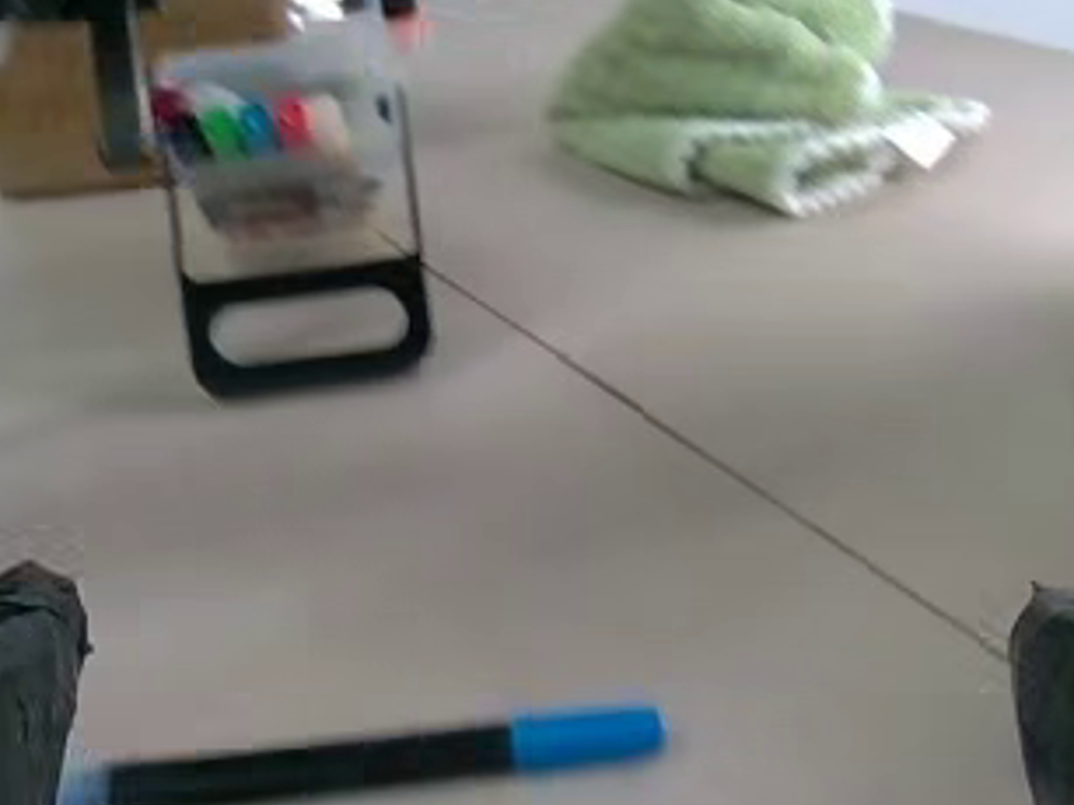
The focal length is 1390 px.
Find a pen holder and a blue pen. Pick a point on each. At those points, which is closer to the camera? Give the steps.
Pen holder: at (292, 190), depth ~ 43.5 cm
Blue pen: at (533, 743), depth ~ 29.1 cm
Comparison: 29.1 < 43.5
Answer: blue pen
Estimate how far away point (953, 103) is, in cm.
58.9
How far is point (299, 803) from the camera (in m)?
0.290
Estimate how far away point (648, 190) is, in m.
0.581
